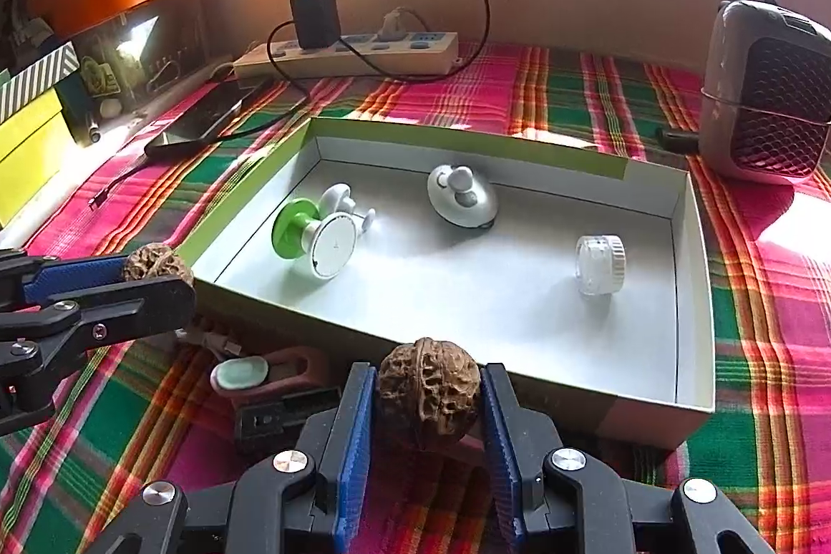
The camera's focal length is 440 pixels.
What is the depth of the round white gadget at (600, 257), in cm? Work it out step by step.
Real size ≈ 2.7 cm
Opposite edges: (600, 235), (600, 295)
Size in the image = 295 - 235 = 60 px
Distance = focal length * real size / size in the image = 440 * 2.7 / 60 = 19.8 cm
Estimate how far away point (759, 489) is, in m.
0.123
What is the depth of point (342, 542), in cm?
6.6
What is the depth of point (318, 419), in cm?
9.3
